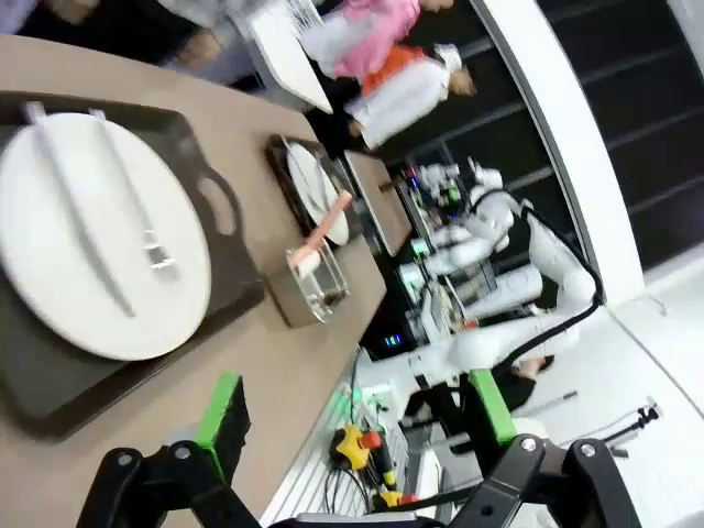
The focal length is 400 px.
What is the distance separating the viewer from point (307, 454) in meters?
0.756

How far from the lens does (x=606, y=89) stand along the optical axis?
11.586 feet

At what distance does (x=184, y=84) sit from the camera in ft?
1.899

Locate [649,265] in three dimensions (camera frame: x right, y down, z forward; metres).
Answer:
(3.506, -0.052, 3.781)

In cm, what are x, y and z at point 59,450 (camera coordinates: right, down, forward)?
(-21.6, 13.4, 21.8)

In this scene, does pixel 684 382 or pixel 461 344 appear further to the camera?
pixel 684 382

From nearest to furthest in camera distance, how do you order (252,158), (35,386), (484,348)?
(35,386) < (252,158) < (484,348)

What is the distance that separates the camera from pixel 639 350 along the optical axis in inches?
116.90

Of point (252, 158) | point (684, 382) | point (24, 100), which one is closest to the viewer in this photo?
point (24, 100)

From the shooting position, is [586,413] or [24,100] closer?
[24,100]

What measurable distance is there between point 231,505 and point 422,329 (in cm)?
216.2

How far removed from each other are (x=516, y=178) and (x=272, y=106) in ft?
13.723

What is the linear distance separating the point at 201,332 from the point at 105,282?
0.132m

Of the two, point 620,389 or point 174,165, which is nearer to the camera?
point 174,165

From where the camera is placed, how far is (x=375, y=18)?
185.6 centimetres

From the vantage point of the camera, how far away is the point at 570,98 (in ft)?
12.298

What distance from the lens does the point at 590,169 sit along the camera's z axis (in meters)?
3.810

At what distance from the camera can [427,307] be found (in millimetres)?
2370

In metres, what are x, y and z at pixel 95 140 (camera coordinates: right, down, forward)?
(-0.265, -0.134, 0.339)

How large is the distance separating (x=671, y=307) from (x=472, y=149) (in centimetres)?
295.4

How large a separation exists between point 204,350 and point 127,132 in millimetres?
263

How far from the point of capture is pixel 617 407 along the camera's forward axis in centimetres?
253.0

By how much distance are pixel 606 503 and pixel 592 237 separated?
467.0cm
